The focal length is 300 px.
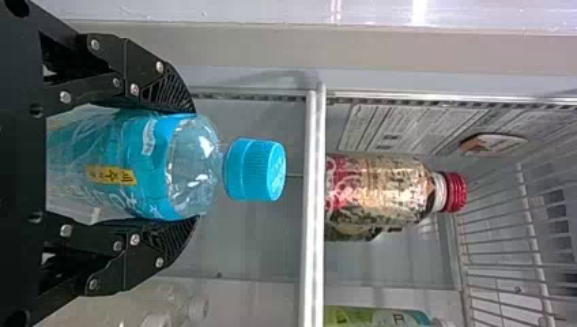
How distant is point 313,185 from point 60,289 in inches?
5.97

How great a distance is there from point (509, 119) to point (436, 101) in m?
0.098

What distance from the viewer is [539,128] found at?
1.083 feet

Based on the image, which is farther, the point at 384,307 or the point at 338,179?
the point at 384,307

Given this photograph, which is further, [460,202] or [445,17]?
[460,202]

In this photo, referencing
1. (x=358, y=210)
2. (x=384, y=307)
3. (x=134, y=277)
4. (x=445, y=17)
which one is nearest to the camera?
(x=134, y=277)

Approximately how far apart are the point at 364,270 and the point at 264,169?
459mm

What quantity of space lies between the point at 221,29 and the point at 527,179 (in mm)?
432

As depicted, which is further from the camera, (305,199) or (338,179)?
(338,179)

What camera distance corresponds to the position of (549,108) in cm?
29.0

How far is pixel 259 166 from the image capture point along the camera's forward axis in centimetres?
15.0

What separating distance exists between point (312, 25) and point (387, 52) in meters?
0.064

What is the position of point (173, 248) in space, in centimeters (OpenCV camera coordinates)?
(-6.3, 4.6, 15.5)

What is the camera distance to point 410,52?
0.744 feet

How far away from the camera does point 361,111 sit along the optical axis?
1.036ft

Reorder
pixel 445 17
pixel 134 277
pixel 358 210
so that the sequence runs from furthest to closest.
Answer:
pixel 358 210 > pixel 445 17 > pixel 134 277

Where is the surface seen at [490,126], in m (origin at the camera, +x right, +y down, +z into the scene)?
(0.224, -0.041, 0.332)

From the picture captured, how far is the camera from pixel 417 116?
322 millimetres

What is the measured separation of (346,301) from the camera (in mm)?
502

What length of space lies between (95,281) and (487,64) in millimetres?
290

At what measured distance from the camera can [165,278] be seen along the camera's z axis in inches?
20.76

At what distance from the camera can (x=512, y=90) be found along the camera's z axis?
26.8cm

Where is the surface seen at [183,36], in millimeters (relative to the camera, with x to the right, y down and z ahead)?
(-83, -95, 221)
